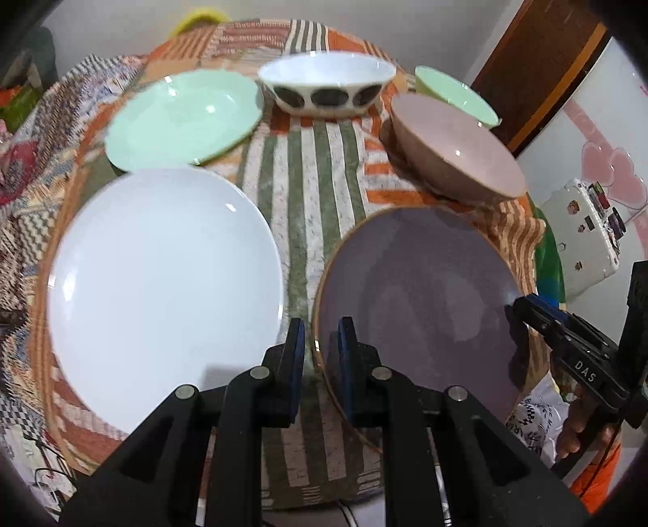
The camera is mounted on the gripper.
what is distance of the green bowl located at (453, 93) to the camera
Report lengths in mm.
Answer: 300
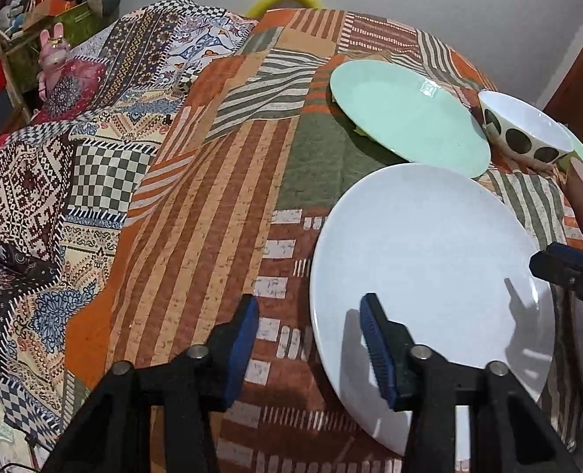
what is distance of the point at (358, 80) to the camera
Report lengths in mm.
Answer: 246
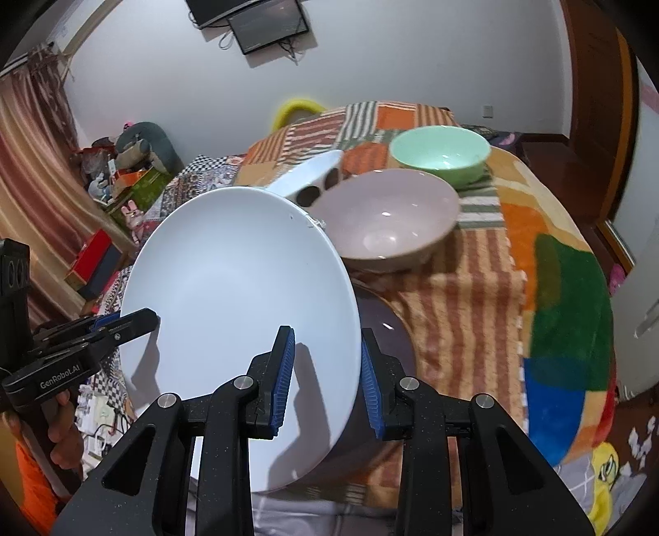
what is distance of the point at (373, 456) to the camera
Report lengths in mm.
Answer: 158
